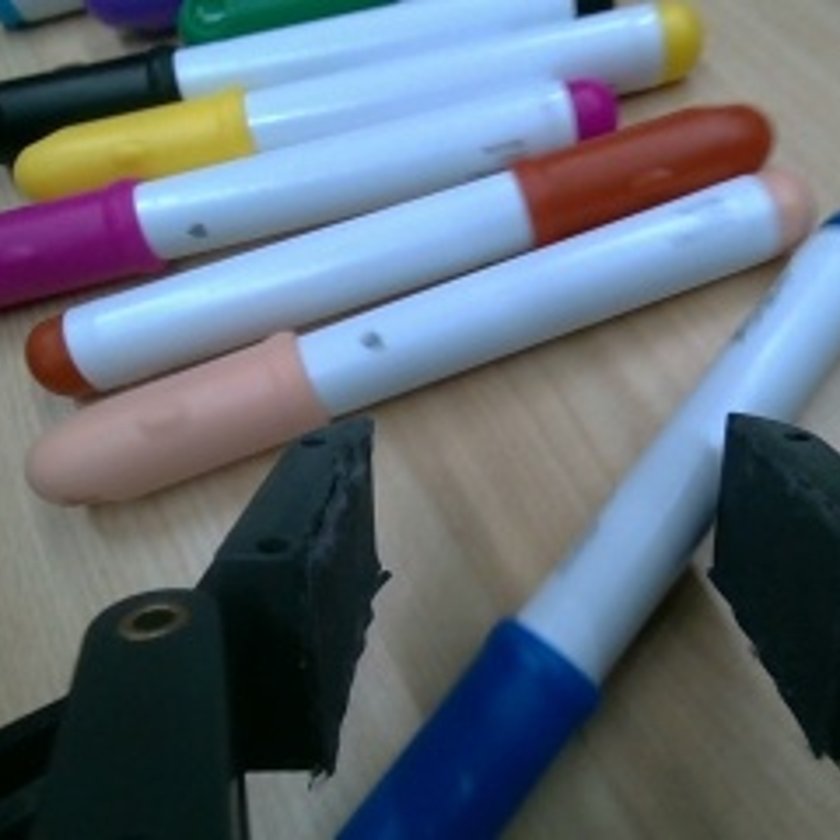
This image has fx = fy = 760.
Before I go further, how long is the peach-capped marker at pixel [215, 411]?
14.0 cm
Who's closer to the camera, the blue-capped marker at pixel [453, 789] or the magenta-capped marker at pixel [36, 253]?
the blue-capped marker
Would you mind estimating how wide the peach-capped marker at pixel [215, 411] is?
1.5 cm
